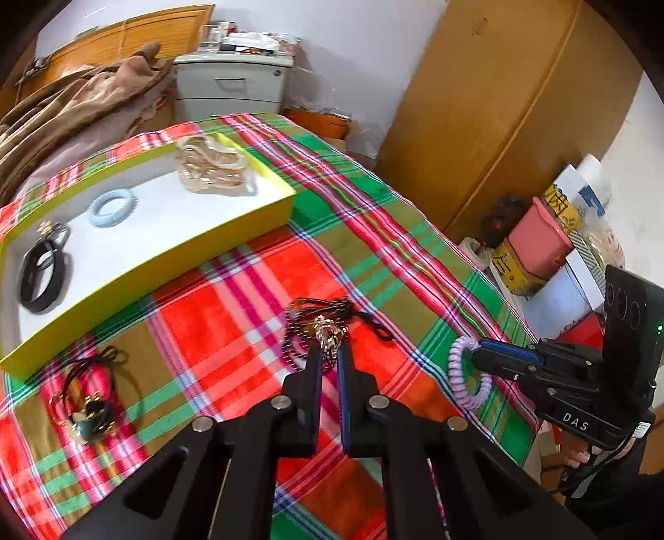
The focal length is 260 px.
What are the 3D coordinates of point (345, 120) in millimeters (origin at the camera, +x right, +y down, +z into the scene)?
(82, -770, 1013)

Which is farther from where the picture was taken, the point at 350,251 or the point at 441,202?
the point at 441,202

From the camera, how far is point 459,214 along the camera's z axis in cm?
75.3

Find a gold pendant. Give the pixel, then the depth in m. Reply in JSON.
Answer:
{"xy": [328, 332], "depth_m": 0.165}

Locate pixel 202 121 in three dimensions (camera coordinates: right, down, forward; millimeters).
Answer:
(-197, -256, 304)

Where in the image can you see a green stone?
(84, 429)

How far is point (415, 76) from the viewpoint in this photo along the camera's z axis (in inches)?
35.96

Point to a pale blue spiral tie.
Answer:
(110,206)

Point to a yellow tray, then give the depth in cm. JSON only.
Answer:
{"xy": [165, 257], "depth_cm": 13.5}

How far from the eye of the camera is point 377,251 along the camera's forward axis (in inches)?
9.18

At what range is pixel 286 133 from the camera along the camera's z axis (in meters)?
0.337

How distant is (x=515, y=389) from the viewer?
187 millimetres

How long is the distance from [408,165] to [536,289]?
76.6 cm

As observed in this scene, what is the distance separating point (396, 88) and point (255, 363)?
145.5cm

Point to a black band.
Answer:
(41, 278)

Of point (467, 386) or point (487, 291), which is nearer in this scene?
point (467, 386)

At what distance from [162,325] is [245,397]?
7.0cm

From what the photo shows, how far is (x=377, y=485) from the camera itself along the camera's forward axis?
116mm

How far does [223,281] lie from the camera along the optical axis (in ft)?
0.555

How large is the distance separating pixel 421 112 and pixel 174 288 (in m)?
1.203

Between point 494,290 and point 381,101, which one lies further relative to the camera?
point 381,101

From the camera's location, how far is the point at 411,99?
3.169ft
